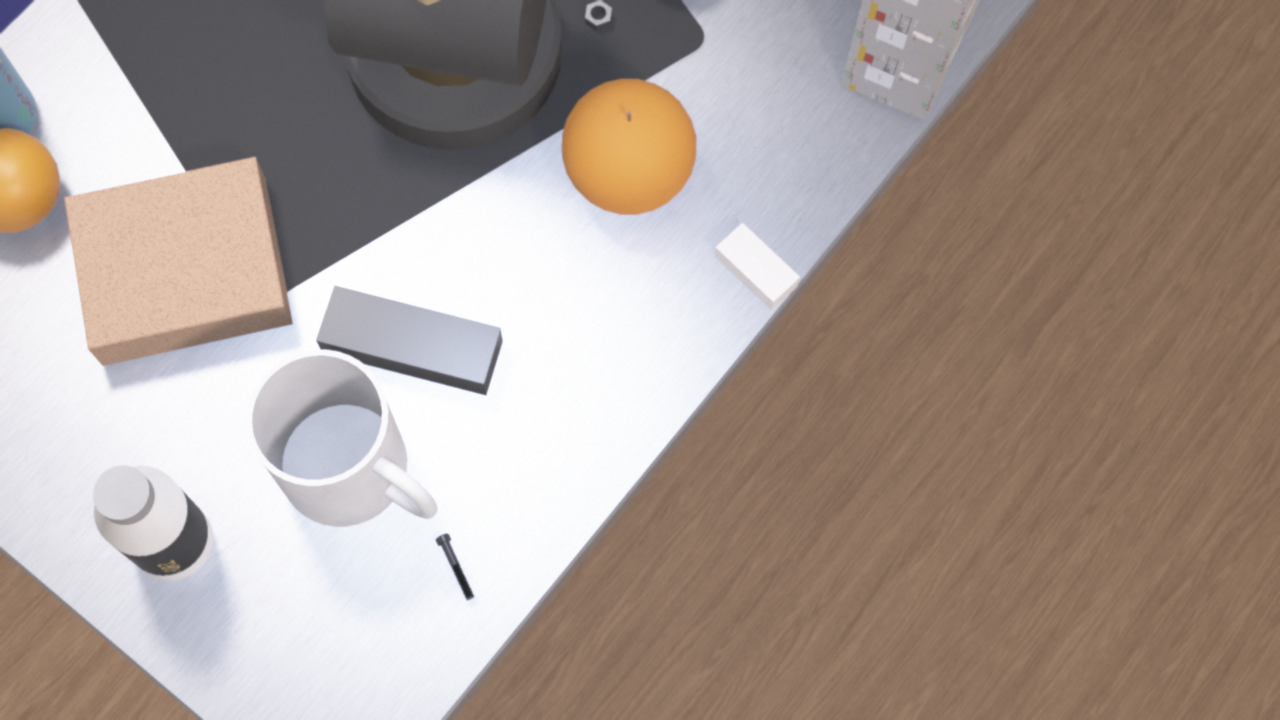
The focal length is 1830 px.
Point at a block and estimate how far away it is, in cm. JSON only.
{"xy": [411, 339], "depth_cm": 110.7}
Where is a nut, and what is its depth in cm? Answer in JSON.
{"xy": [598, 8], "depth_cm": 120.0}
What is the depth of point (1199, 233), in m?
2.134
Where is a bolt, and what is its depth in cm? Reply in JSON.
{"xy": [455, 564], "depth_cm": 108.3}
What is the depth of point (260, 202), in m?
1.123
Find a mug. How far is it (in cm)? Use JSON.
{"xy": [330, 436], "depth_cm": 111.0}
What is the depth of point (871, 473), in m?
2.040
